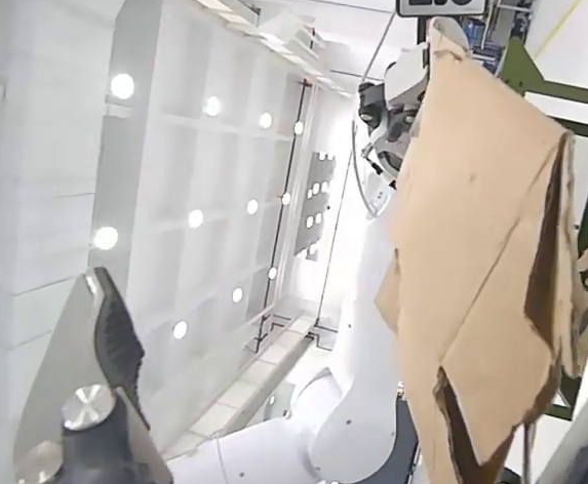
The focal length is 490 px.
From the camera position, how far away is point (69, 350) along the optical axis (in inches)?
4.04

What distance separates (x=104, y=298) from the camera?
11.5cm

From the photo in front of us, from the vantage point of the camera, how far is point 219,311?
6.79 m

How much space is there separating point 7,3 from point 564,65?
3.94 meters

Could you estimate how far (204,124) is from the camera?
19.091 ft

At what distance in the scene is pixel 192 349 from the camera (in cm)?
646.6

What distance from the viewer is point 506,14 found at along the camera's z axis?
4035 millimetres

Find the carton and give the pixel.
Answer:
(469, 200)

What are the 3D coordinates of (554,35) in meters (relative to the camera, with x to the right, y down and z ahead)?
(1.858, -1.510, 3.254)

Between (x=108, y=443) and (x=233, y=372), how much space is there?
719.4 cm

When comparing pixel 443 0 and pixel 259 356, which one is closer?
pixel 443 0

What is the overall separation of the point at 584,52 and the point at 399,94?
2.89 meters

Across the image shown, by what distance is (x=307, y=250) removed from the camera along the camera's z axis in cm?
742.5

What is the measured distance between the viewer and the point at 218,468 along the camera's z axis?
512 mm

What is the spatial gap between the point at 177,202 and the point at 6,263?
1766 millimetres

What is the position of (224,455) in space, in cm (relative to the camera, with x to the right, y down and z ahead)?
(-7.3, 21.9, 51.7)
